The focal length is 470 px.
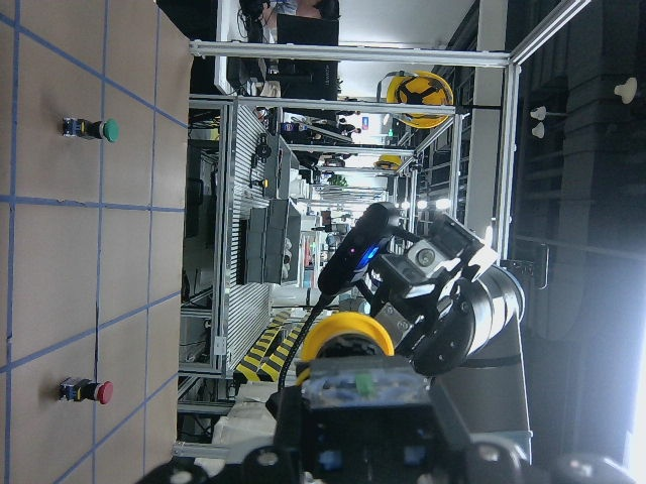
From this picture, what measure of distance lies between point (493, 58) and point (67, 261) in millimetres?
1214

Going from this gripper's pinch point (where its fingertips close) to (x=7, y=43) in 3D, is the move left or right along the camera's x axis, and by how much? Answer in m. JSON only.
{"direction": "left", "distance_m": 0.440}

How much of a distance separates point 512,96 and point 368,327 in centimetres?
132.4

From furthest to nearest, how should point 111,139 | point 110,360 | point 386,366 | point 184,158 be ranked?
point 184,158
point 110,360
point 111,139
point 386,366

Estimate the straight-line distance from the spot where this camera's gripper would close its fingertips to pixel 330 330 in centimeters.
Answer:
4.6

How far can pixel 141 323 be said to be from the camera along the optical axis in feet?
3.653

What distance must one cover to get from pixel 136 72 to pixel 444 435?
3.529ft

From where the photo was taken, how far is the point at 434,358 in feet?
0.964

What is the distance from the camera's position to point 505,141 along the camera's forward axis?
1.344 m

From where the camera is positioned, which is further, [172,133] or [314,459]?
[172,133]

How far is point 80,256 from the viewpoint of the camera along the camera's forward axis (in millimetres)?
835

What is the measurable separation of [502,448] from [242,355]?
7.593 feet

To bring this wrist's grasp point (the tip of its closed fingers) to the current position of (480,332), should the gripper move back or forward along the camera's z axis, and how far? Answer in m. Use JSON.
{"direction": "forward", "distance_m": 0.148}

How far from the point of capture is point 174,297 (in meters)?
1.313

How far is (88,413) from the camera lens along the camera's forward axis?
2.915 feet

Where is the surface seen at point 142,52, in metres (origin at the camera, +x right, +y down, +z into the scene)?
(-0.404, -0.422, 1.032)

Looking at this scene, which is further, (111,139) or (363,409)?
(111,139)

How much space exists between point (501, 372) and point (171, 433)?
1.210 m

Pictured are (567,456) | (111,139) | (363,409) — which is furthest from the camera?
(111,139)

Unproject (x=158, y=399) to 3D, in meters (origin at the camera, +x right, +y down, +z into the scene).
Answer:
(-0.444, 0.415, 1.244)

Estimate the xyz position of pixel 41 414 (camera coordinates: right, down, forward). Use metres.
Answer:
(-0.455, 0.274, 0.747)

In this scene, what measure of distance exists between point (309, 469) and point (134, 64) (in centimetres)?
105.6

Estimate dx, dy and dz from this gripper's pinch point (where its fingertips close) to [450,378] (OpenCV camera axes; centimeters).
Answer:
(9.7, 6.0, 24.9)

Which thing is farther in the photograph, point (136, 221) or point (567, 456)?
point (136, 221)

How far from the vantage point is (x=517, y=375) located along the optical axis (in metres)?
0.409

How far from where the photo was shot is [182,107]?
1.294 metres

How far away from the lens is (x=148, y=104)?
3.553ft
